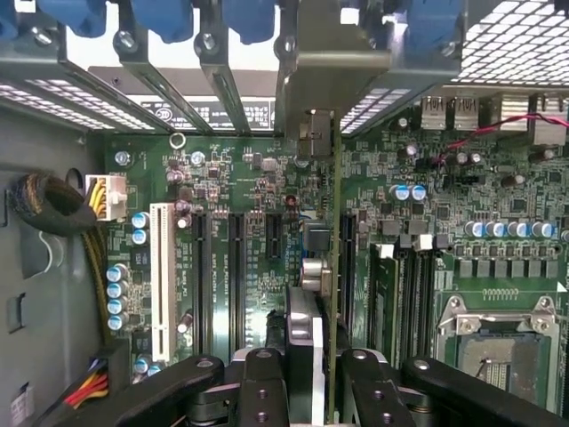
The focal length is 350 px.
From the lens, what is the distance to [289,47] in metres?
0.088

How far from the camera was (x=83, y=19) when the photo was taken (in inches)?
3.05

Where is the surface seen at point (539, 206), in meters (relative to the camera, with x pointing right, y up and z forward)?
(0.151, 0.006, 0.205)

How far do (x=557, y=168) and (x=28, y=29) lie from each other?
254mm

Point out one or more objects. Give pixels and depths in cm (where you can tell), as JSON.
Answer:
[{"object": "gpu", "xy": [333, 230]}, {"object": "green motherboard", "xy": [259, 177], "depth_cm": 19.8}, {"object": "CPU socket", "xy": [503, 347], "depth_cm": 20.7}]

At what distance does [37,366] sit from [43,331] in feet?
0.048

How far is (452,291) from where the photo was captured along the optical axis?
0.676 ft

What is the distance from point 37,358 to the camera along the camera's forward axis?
15.2 centimetres

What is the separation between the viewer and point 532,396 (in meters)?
0.211

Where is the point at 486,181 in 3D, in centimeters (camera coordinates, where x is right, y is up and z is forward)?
(11.8, 2.1, 20.3)

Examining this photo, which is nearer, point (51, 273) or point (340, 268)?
point (51, 273)

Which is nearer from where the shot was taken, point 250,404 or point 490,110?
point 250,404

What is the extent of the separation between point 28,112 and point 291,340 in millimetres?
131

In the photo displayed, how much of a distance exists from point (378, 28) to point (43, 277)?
16.5cm

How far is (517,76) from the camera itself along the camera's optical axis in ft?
0.500

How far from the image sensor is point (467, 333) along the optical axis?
202mm

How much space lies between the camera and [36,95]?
11.6 centimetres

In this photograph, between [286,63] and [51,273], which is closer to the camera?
[286,63]
